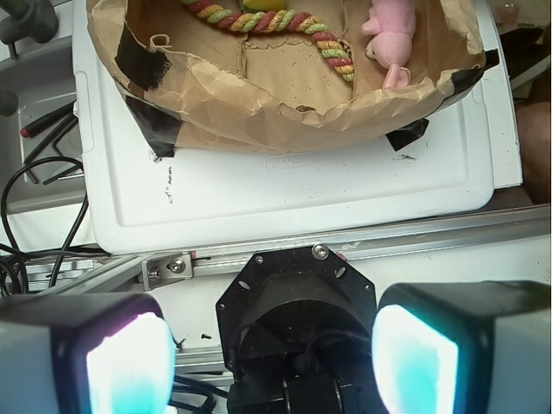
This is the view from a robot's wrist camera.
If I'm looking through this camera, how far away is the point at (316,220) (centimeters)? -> It's about 28.8 cm away.
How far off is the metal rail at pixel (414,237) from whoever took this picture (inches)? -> That's 11.3 in.
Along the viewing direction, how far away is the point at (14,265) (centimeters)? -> Maybe 32.8 cm.
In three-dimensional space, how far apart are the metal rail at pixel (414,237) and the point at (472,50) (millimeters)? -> Roughly 180 mm.
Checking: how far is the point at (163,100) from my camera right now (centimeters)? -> The depth is 16.9 cm.
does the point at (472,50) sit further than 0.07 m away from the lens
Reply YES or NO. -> YES
